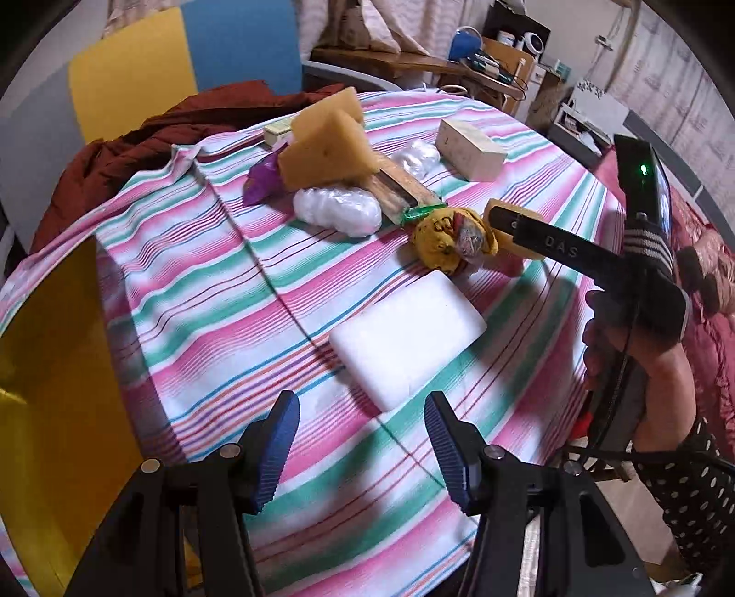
Width-wise, the white sponge comes in at 6 centimeters.
The estimated depth of the white sponge from the camera is 17 centimeters.
